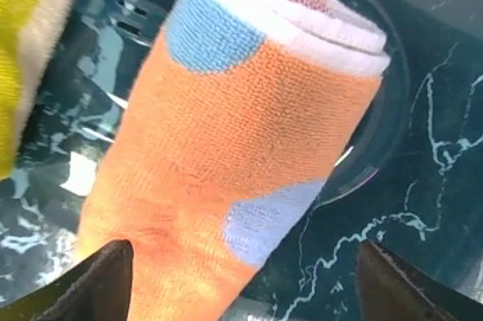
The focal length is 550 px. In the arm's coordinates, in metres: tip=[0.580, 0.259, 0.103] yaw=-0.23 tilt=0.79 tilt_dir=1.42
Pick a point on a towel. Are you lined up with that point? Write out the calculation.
Towel: at (254, 89)
Going straight down, the gripper lands at: (251, 232)
Gap right in the image ≈ 0.003 m
Gap up in the image ≈ 0.045 m
Image right, in the arm's axes = (cos(yaw), sin(yaw)) = (cos(-0.23), sin(-0.23)) = (0.974, -0.228)
Image up, in the arm's axes = (-sin(yaw), cos(yaw)) = (0.228, 0.974)
Move = gap right * image right + gap up * image up = 0.003 * (0.974, -0.228) + 0.045 * (0.228, 0.974) = (0.013, 0.043) m
Goal = tip + move = (0.580, 0.259) + (0.013, 0.043) = (0.593, 0.302) m
Length of the move = sqrt(0.013^2 + 0.043^2) = 0.045 m
Lined up (within 0.02 m)? 0.045 >= 0.02, so no
